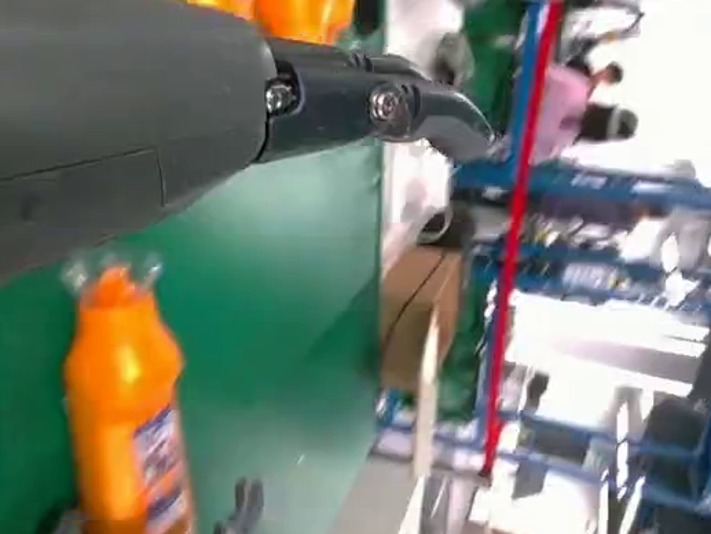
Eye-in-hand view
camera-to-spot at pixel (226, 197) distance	54.7cm.
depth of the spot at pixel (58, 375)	39.5cm.
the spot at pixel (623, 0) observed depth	289.7cm.
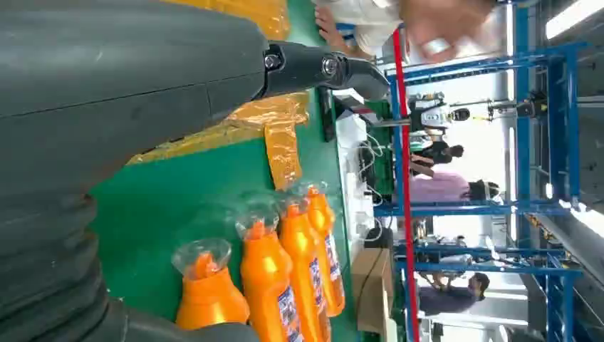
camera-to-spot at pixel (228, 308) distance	31.8cm.
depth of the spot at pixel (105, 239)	26.5cm.
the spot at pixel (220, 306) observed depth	31.4cm.
